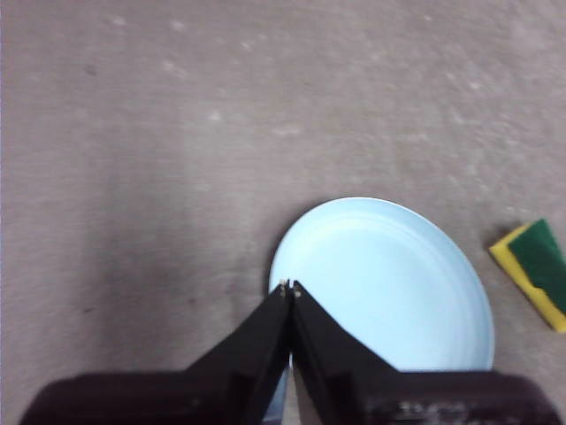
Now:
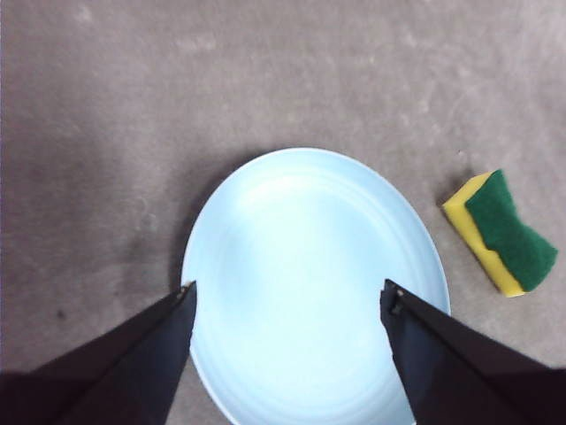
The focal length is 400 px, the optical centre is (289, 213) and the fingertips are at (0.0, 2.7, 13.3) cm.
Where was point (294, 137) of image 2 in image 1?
[356, 192]
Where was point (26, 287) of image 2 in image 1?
[172, 283]
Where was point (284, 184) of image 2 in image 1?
[346, 224]
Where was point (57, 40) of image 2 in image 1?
[199, 132]
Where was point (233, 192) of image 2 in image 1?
[306, 227]
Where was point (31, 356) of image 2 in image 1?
[173, 326]
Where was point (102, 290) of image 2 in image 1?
[218, 288]
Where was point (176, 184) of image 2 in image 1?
[268, 222]
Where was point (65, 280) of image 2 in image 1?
[196, 280]
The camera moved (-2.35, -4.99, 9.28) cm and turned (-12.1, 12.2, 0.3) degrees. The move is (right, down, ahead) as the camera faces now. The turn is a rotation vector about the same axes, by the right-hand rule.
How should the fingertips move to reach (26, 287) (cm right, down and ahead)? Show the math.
Match in image 1: (172, 283)
Lens distortion: small
With the camera's turn undone = (172, 283) rotated by (12.1, -12.2, -0.3) degrees = (74, 201)
Parallax in y = 201 - 287 = -86 px
Pixels from centre = 201 - 213 = -12 px
Depth = (focal length · move down - pixels from centre · move ahead) / parallax = (400 · (-4.99) - (-12) · 9.28) / (-86) = (-1996 - (-111.36)) / (-86) = -1884.64 / (-86) = 21.9 cm
Right of the camera ≈ -14.2 cm
Down from the camera ≈ 4.1 cm
From the fingertips = (right, down, depth) - fingertips = (-14.2, 4.1, 21.9) - (0.0, 2.7, 13.3) = (-14.2, 1.4, 8.6) cm
If I closed now, would that point be between the fingertips? no
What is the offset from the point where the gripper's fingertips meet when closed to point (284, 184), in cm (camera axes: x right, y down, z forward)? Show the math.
Match in image 1: (346, 224)
Lens distortion: small
With the camera's turn undone = (346, 224) rotated by (12.1, -12.2, -0.3) degrees = (260, 139)
Parallax in y = 139 - 184 = -45 px
Pixels from centre = 139 - 213 = -74 px
Depth = (focal length · move down - pixels from centre · move ahead) / parallax = (400 · (-4.99) - (-74) · 9.28) / (-45) = (-1996 - (-686.72)) / (-45) = -1309.28 / (-45) = 29.1 cm
Right of the camera = (x - centre x) · depth / focal length = (284 - 289) · 29.1 / 400 = -0.4 cm
Down from the camera = (y - centre y) · depth / focal length = (184 - 213) · 29.1 / 400 = -2.1 cm
From the fingertips = (right, down, depth) - fingertips = (-0.4, -2.1, 29.1) - (0.0, 2.7, 13.3) = (-0.4, -4.8, 15.8) cm
If I closed now, would that point be between the fingertips? no
